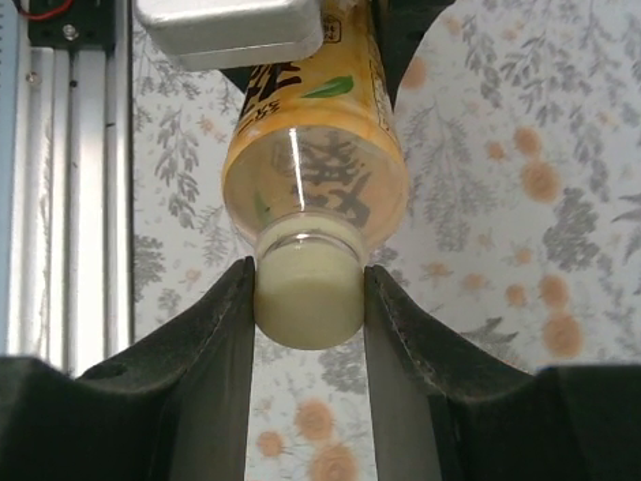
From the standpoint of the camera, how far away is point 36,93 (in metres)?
0.444

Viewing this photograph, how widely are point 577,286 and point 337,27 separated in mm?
414

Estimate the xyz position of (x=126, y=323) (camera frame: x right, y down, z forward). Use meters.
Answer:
(-0.152, 0.065, 0.424)

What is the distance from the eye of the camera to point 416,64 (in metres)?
0.520

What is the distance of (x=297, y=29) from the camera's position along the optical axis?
12.3 cm

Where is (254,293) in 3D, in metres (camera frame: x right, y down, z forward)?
(-0.017, 0.014, 0.141)

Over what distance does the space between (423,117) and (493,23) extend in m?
0.142

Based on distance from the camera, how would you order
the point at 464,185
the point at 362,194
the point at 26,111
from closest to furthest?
the point at 362,194 → the point at 26,111 → the point at 464,185

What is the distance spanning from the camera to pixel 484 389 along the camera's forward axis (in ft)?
0.225

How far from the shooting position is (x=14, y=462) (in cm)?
3.7

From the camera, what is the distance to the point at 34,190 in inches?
16.89

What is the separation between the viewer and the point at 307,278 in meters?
0.136

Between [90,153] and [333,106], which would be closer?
[333,106]

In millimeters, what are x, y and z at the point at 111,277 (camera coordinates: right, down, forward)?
(-167, 29, 428)

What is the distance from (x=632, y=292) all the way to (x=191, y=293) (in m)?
0.412

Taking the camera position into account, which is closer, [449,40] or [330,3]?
[330,3]

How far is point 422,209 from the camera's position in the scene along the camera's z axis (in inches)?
19.35

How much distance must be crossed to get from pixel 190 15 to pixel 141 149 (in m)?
0.358

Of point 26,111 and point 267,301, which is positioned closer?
point 267,301

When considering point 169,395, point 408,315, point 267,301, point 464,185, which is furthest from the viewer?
point 464,185

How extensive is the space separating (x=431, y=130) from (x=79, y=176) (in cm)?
31.8

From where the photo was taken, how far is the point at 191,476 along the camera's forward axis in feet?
0.241

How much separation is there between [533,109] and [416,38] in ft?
1.246
